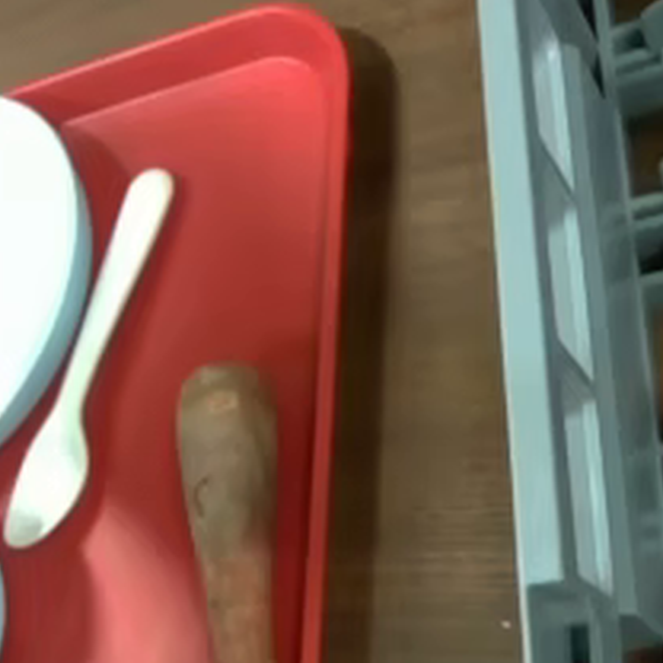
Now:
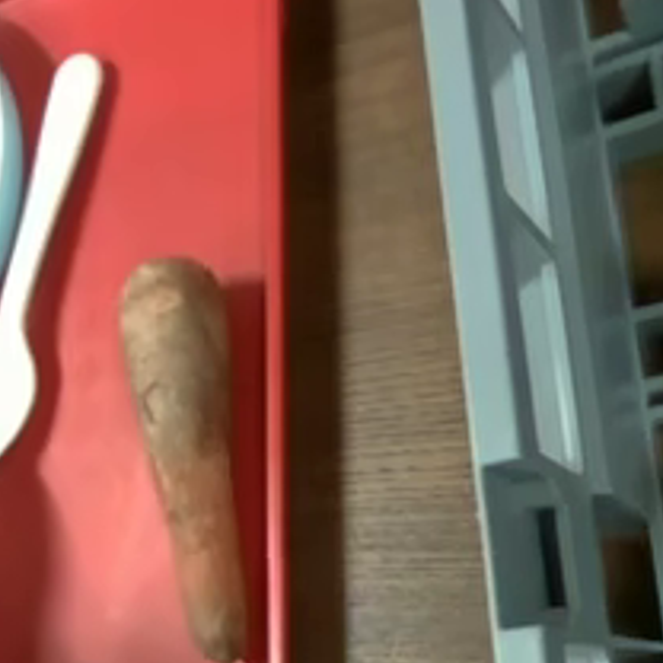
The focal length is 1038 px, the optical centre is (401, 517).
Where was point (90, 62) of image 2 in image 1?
[164, 176]
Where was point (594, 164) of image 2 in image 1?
[630, 309]
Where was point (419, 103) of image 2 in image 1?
[468, 239]
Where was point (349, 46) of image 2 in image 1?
[406, 182]
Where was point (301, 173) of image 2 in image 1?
[354, 293]
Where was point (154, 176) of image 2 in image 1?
[215, 285]
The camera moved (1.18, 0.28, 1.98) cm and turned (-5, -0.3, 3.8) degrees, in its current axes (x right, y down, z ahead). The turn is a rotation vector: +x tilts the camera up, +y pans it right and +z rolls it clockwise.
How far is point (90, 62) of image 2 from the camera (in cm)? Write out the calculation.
Match in image 1: (164, 176)
Lens distortion: small
Corrected for the turn = (164, 176) rotated by (5, 0.3, -3.8) degrees = (136, 90)
Parallax in x = 136 - 90 = 46 px
Pixels from centre = 136 - 401 = -265 px
Depth = (focal length * move right - pixels from centre * move ahead) / parallax = (1038 * 1.18 - (-265) * 1.98) / 46 = (1224.84 - (-524.7)) / 46 = 1749.54 / 46 = 38.0 cm
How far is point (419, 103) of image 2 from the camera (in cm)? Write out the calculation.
Match in image 1: (468, 239)
Lens distortion: small
Corrected for the turn = (468, 239) rotated by (5, 0.3, -3.8) degrees = (453, 135)
Parallax in x = 453 - 419 = 34 px
Pixels from centre = 453 - 401 = 52 px
Depth = (focal length * move right - pixels from centre * move ahead) / parallax = (1038 * 1.18 - 52 * 1.98) / 34 = (1224.84 - 102.96) / 34 = 1121.88 / 34 = 33.0 cm
